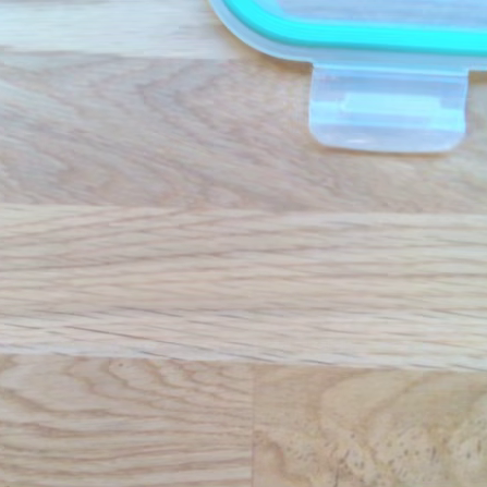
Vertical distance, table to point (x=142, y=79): 0 mm
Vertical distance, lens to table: 216 mm
